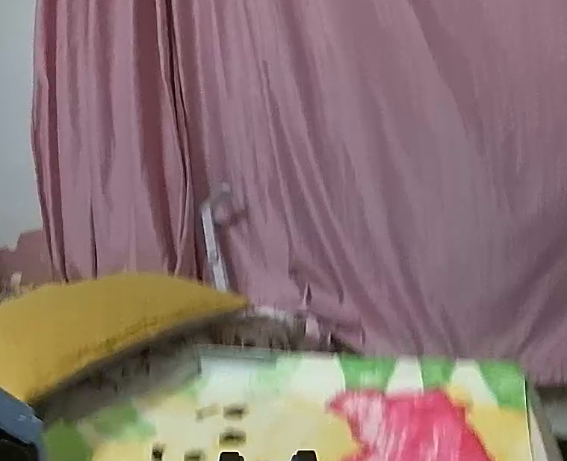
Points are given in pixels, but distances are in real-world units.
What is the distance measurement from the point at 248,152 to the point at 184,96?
302 millimetres

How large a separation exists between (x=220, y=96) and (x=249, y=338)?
34.34 inches

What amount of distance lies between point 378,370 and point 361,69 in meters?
1.044

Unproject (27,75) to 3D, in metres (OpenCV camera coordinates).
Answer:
(-1.224, -0.854, 1.951)

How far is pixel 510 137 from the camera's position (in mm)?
1088

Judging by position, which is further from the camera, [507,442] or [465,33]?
[465,33]

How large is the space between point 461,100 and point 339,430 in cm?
103.3

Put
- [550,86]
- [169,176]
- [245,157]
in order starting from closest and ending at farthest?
[550,86] < [245,157] < [169,176]

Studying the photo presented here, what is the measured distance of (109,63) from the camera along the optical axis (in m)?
1.647

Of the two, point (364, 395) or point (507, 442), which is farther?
point (364, 395)

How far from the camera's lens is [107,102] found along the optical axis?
168.5cm

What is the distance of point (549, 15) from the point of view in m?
0.983

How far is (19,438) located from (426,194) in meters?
1.222

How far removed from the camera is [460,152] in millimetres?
1159

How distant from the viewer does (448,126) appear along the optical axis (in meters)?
1.162

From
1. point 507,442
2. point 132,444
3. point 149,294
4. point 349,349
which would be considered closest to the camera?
point 507,442

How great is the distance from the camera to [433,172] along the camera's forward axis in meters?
1.207

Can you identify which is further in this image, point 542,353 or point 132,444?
point 542,353

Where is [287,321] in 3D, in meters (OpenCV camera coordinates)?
(0.010, 0.229, 1.144)

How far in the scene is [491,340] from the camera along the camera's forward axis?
3.950ft

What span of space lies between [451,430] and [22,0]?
8.533 feet

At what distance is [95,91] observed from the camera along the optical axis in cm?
167.1

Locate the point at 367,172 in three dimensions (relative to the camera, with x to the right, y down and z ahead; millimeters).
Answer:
(240, -171, 1305)
